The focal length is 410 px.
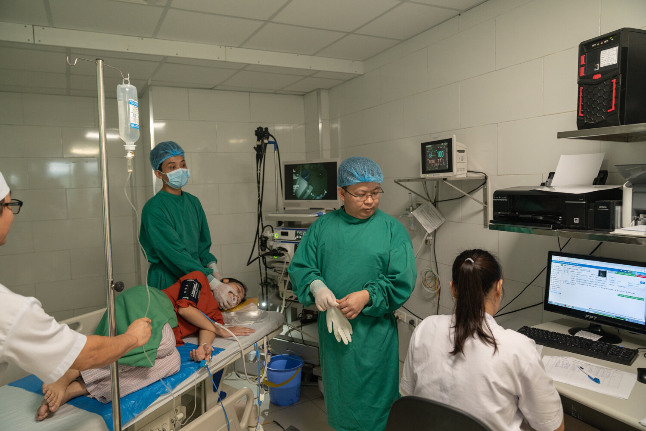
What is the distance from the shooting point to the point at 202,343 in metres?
2.02

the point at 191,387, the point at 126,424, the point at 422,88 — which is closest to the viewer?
the point at 126,424

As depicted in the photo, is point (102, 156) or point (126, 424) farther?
point (126, 424)

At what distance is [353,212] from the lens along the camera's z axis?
1.99 m

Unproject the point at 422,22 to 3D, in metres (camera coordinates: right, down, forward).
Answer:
(0.66, -1.27, 2.69)

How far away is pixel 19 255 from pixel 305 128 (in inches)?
113

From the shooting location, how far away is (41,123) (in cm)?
363

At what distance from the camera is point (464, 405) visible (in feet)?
4.02

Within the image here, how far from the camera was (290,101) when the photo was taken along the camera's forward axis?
4273 mm

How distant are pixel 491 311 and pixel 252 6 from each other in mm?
2060

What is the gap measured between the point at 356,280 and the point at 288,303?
151 centimetres

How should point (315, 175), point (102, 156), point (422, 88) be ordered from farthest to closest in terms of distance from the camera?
1. point (315, 175)
2. point (422, 88)
3. point (102, 156)

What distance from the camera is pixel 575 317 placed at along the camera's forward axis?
6.28 feet

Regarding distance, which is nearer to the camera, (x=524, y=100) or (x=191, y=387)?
(x=191, y=387)

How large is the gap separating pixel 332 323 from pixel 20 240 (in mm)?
3160

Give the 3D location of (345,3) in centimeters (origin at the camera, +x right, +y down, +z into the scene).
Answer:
(13, -122, 235)

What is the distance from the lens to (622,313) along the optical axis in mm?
1720

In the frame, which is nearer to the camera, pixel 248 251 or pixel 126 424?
pixel 126 424

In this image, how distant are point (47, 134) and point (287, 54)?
7.52 ft

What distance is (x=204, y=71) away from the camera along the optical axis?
329 centimetres

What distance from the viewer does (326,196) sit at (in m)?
3.43

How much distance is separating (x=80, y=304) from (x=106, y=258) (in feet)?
9.94

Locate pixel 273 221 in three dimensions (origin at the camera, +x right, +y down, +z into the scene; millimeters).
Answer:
(-473, 57, 3887)
